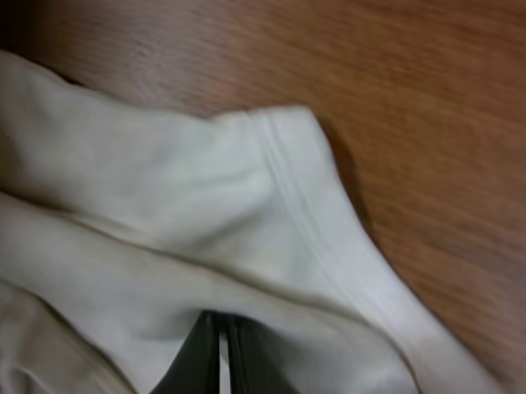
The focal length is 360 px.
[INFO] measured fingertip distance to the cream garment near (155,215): 39 millimetres
